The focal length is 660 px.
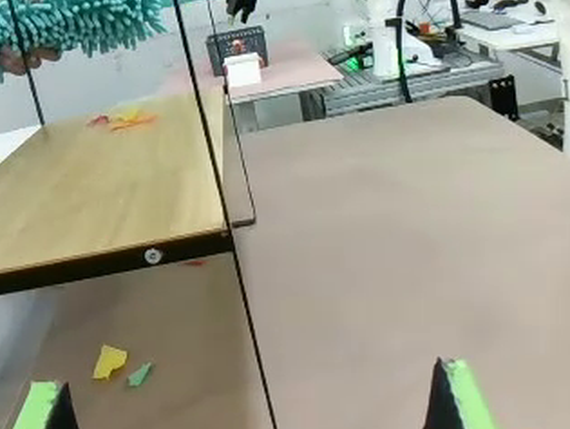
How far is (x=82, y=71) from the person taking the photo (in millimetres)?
3410

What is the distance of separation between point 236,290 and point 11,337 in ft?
6.689

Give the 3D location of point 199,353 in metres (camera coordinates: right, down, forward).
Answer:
(-0.065, 0.110, 0.504)

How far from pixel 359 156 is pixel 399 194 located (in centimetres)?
16.0

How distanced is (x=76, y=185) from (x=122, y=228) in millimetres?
111

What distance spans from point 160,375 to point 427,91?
1.667m

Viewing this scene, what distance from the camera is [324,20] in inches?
133.30

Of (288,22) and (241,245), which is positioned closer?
(241,245)

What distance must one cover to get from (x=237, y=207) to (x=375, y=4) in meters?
1.410

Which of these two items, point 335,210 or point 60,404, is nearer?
point 60,404

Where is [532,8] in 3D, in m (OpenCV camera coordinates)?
(1.050, -0.838, 2.514)

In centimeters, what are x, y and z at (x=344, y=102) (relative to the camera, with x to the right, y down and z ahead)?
(18.8, -34.3, 199.7)

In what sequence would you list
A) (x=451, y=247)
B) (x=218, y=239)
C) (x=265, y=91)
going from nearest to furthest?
(x=218, y=239) < (x=451, y=247) < (x=265, y=91)

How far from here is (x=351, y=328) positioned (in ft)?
1.653

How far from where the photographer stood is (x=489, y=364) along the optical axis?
42.9 cm

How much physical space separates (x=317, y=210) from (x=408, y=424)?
0.369 m

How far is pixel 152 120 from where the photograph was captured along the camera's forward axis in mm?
566

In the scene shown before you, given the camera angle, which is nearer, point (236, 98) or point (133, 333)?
point (133, 333)

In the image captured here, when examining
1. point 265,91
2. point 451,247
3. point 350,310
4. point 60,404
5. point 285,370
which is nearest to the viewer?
point 60,404

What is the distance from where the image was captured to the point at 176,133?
1.637ft

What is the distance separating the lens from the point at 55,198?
39.8cm

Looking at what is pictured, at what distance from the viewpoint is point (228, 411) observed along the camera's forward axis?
0.429 meters

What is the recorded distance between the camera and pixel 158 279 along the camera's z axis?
25.20 inches
